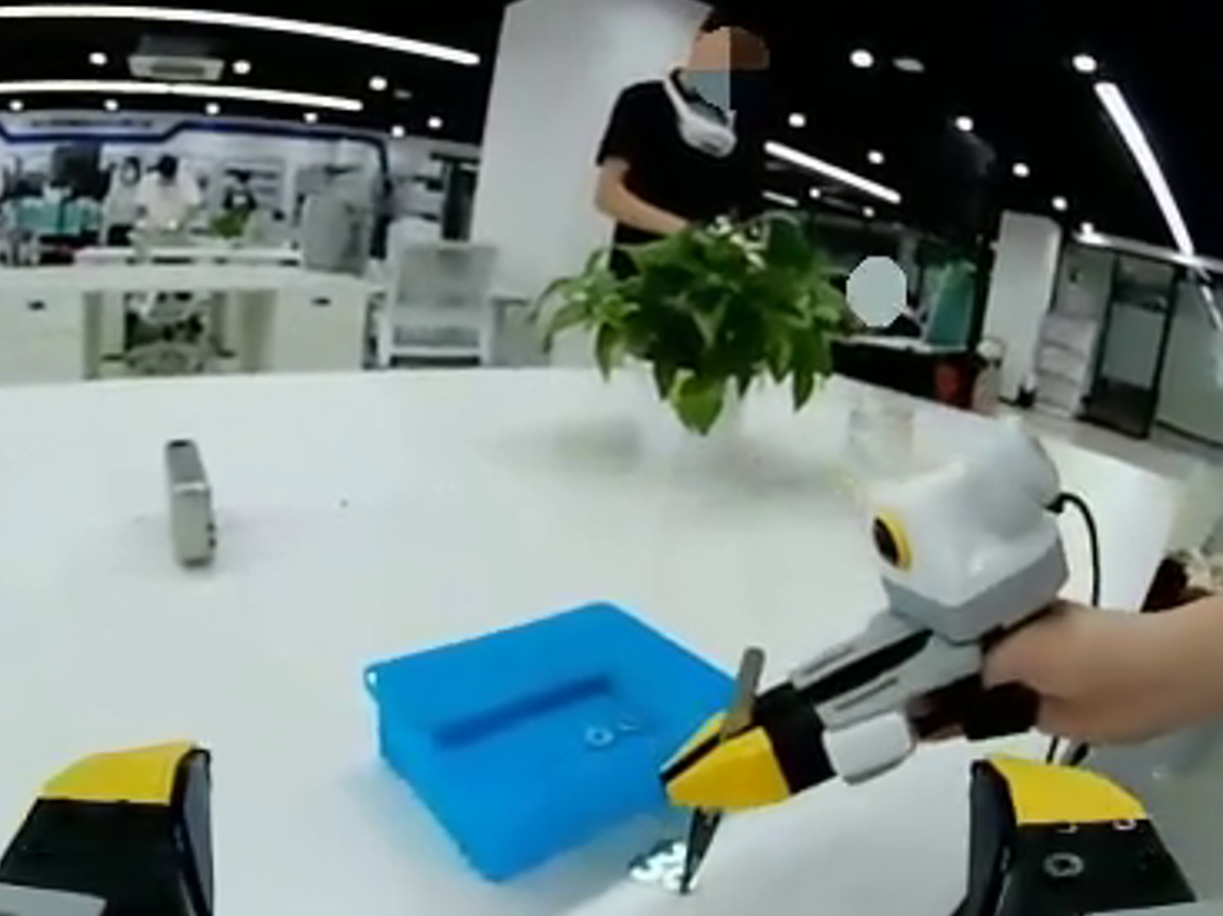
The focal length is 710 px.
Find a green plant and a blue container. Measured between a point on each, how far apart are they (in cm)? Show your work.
Green plant: pixel (728, 304), depth ≈ 77.7 cm
Blue container: pixel (534, 734), depth ≈ 36.2 cm
Difference in the image plane ≈ 35.4 cm
Depth difference = 77.7 - 36.2 = 41.5 cm
Straight-line distance = √(difference in the image plane² + depth difference²) = √(35.4² + 41.5²) = 54.5 cm
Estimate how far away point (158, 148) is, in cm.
456.8
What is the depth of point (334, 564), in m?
0.523
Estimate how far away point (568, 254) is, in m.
3.146
